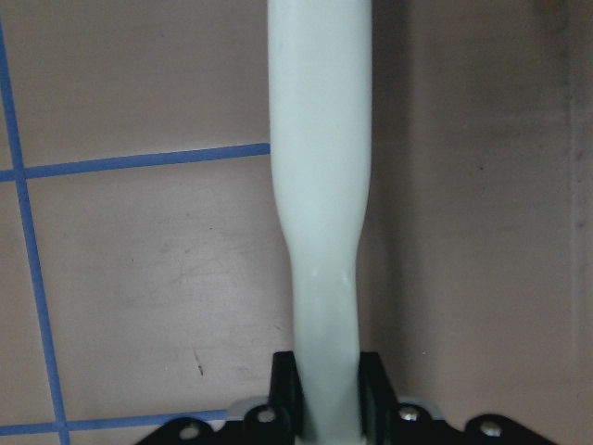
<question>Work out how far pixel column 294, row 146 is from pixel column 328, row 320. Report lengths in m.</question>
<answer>around 0.059 m</answer>
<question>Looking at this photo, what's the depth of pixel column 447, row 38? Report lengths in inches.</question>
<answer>around 14.0 in</answer>
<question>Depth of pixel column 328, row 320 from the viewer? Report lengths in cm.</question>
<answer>around 14.5 cm</answer>
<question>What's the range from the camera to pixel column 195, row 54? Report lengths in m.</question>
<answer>around 0.362 m</answer>
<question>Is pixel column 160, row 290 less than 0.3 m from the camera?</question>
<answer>no</answer>
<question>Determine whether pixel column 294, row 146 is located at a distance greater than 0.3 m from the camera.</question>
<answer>no</answer>
